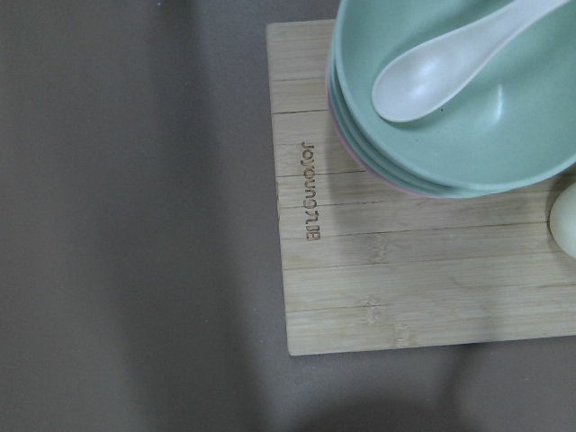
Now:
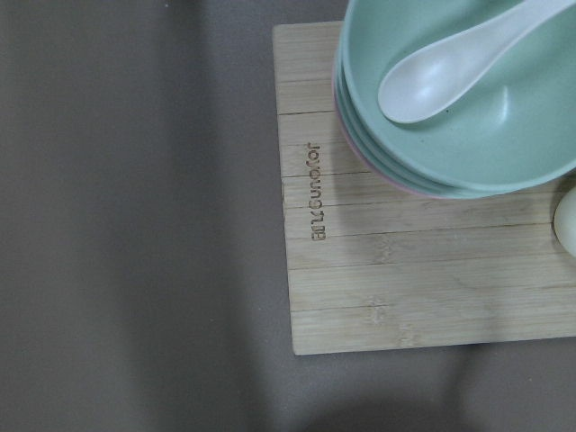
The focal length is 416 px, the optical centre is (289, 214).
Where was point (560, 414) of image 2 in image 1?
[556, 413]
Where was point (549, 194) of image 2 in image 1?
[544, 193]
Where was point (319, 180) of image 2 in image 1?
[313, 179]
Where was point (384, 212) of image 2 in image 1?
[379, 212]
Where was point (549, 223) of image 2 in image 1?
[544, 222]
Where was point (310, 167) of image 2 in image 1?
[305, 167]
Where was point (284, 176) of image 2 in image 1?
[279, 176]
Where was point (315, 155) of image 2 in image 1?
[309, 154]
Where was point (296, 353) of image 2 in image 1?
[291, 353]
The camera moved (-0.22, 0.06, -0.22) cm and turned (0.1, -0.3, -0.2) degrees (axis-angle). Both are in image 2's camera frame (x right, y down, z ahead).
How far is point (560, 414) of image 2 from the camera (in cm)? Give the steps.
Match in image 1: (556, 413)
Lens distortion: small
Corrected for the turn = (556, 413) rotated by (-0.1, 0.3, 0.2) degrees = (559, 416)
Disparity in y = 416 - 414 = 2 px, too small to triangulate
Depth: about 31.5 cm
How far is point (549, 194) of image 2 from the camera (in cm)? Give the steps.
Match in image 1: (544, 193)
Lens distortion: small
Corrected for the turn = (544, 193) rotated by (-0.1, 0.3, 0.2) degrees = (547, 195)
Disparity in x = 547 - 549 = -2 px, too small to triangulate
Depth: about 29.8 cm
